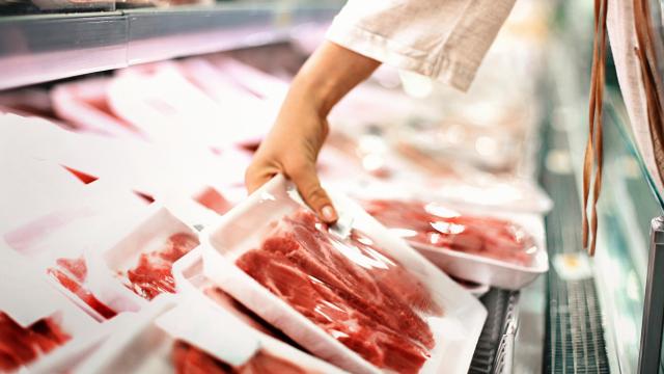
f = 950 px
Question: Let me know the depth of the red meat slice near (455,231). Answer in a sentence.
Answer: The red meat slice near (455,231) lies at roughly 106.0 centimetres from the camera.

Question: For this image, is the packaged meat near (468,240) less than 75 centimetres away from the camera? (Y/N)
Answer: N

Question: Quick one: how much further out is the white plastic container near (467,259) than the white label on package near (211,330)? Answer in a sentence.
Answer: The difference in camera distance, the white plastic container near (467,259) minus the white label on package near (211,330), is 22.4 centimetres.

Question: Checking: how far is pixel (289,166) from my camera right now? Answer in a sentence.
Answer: The distance between the lens and pixel (289,166) is 94.0 centimetres.

